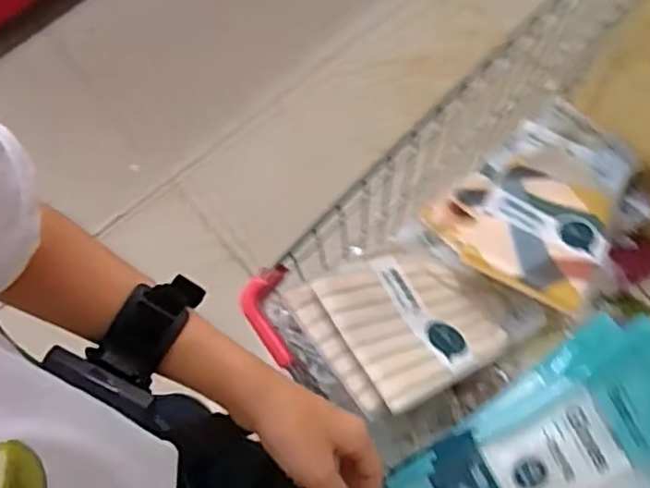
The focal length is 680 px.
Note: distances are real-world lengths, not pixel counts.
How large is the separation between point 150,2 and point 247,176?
44.1cm

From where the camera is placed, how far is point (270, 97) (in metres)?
1.547

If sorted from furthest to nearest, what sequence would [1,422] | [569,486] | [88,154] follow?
[88,154] > [569,486] > [1,422]

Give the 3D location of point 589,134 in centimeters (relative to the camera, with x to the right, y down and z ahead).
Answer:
(35.3, -14.6, 90.7)

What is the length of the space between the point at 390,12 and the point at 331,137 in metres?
0.310

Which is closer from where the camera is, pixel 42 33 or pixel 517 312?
pixel 517 312

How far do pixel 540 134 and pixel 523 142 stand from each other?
0.102 ft

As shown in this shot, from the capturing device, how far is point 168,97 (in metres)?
1.527

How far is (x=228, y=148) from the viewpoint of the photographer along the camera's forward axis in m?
1.514

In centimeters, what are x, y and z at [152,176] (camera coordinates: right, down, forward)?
(-37.9, -14.7, 149.3)

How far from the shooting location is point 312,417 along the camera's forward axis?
41.4 centimetres

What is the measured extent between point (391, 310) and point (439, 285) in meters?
0.092

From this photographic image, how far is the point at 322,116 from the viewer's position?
1.539 m

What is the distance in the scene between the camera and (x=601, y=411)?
21.37 inches

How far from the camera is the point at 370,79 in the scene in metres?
1.548

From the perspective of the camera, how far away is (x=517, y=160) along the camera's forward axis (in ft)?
2.789

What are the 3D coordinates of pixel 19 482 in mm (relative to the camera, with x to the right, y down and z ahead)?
(-110, 86, 243)

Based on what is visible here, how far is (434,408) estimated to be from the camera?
2.464 ft

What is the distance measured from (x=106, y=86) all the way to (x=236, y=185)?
0.366 metres

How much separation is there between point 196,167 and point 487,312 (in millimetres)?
908

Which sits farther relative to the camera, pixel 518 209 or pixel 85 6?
pixel 85 6

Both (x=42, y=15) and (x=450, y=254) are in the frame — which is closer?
(x=450, y=254)

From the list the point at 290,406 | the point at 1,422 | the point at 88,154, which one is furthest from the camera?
the point at 88,154
